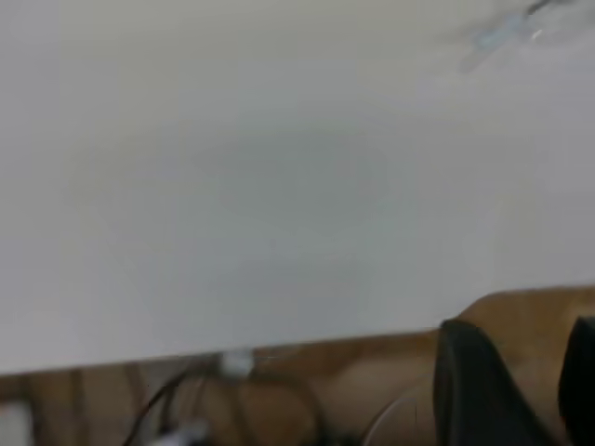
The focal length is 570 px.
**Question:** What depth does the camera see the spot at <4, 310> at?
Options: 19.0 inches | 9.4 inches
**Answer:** 19.0 inches

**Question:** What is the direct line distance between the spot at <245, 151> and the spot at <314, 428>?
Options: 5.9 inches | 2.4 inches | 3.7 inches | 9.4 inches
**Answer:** 9.4 inches

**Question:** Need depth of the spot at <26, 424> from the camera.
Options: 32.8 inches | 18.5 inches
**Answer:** 18.5 inches

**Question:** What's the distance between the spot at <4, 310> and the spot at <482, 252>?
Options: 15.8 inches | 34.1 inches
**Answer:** 15.8 inches

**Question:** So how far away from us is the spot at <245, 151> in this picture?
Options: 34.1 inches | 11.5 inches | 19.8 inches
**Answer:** 19.8 inches

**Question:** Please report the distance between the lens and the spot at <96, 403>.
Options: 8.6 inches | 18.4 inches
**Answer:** 18.4 inches

